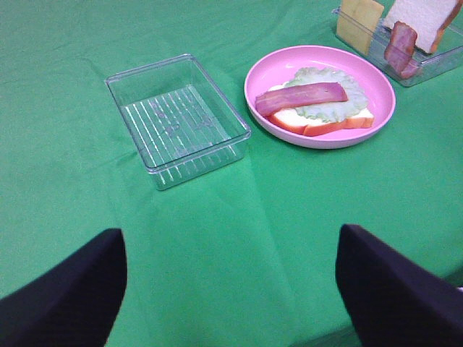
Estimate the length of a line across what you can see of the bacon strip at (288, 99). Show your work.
Actual span: about 12.7 cm
Opposite edges: (255, 106), (343, 88)
Span in pixels = sqrt((343 - 255)^2 + (106 - 88)^2) = 90 px
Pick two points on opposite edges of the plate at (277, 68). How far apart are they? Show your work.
Actual span: about 20.8 cm
Opposite edges: (245, 97), (394, 97)
Span in pixels = 394 - 245 = 149 px
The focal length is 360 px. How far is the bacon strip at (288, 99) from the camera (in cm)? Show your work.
Depth = focal length * actual span / span in pixels = 360 * 12.7 / 90 = 50.8 cm
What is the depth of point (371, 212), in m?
0.414
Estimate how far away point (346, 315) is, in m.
0.341
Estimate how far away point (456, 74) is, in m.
0.583
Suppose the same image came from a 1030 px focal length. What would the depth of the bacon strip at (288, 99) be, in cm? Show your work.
Depth = focal length * actual span / span in pixels = 1030 * 12.7 / 90 = 145.3 cm
